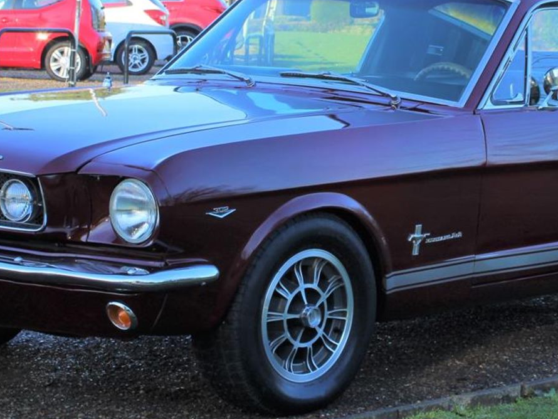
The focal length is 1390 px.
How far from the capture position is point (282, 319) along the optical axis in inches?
189

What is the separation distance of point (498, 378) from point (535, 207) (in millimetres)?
700

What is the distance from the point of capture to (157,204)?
4386mm

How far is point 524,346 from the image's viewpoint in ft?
20.0

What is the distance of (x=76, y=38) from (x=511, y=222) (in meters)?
16.6

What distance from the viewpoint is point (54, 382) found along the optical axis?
5.32m

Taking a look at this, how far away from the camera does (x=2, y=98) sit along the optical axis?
5633 millimetres

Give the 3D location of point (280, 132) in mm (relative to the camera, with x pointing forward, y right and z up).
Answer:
(4805, 6, 268)

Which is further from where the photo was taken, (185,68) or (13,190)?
(185,68)

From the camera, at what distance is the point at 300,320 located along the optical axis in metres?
4.87

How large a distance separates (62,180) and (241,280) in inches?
26.3

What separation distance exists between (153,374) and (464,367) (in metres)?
1.27

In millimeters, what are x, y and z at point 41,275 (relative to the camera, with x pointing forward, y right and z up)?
(4432, -750, -206)

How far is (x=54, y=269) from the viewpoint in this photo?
443 cm

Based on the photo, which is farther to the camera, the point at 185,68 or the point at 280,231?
the point at 185,68

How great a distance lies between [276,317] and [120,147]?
0.80 metres

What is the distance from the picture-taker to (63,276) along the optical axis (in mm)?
4402

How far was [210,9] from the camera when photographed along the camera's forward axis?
30.5 metres

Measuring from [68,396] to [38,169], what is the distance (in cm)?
103

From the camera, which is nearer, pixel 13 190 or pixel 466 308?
pixel 13 190

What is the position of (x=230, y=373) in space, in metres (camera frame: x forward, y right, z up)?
(4.67, -0.16, -0.55)
